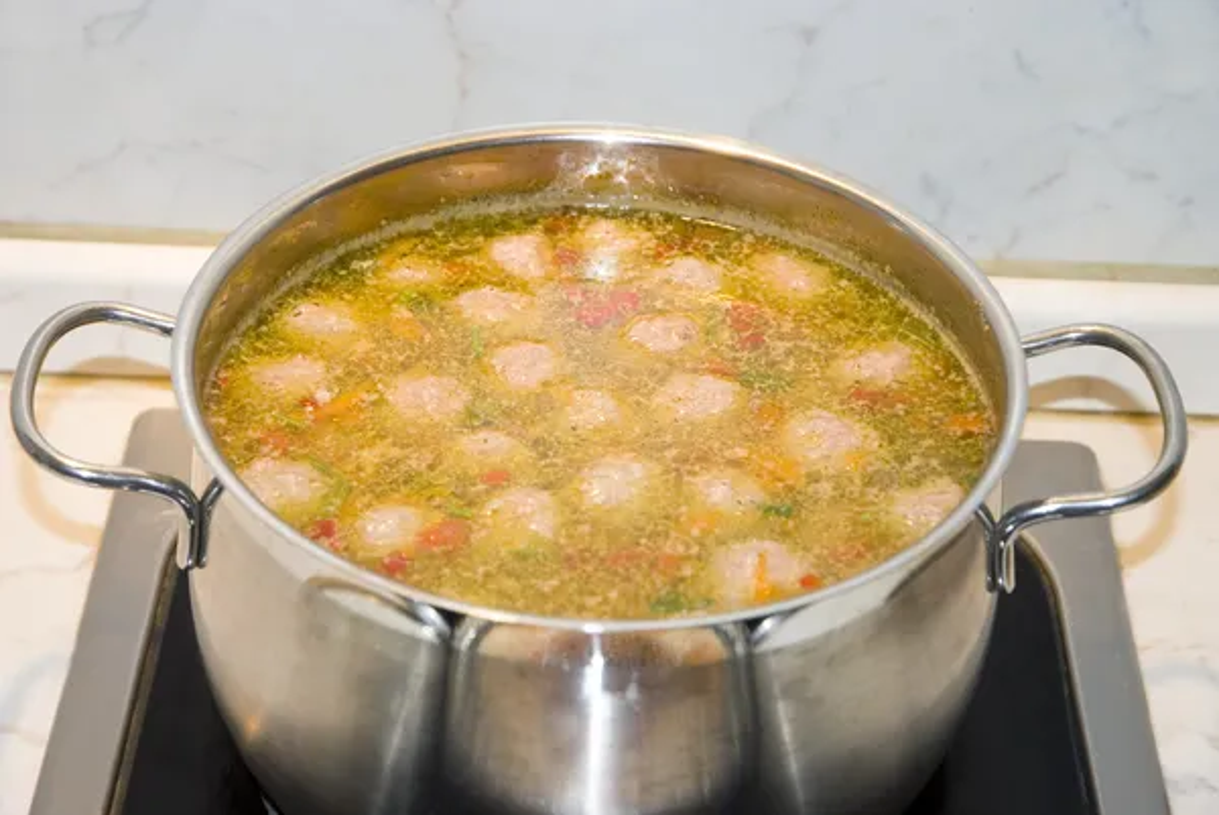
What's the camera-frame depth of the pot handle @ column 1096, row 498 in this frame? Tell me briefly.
Estimated at 65.9 centimetres.
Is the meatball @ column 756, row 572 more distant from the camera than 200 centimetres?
no
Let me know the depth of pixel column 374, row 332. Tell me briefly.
That's 79.5 centimetres.
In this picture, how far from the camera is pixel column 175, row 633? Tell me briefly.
Around 78.2 centimetres.
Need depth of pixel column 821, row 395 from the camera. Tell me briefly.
I'd say 77.4 centimetres.
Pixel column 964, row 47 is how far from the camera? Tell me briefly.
It's roughly 85.4 centimetres from the lens.
